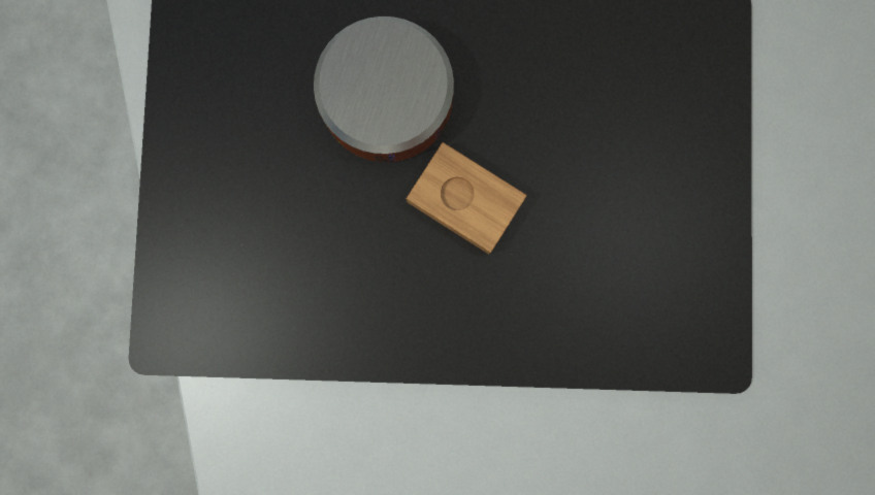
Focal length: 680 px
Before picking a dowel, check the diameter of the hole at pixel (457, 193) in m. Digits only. 0.02
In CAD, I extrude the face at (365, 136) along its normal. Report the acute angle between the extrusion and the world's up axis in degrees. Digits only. 1
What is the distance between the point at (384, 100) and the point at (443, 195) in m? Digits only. 0.07
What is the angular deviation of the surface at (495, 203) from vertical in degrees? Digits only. 90
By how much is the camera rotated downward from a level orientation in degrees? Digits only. 86
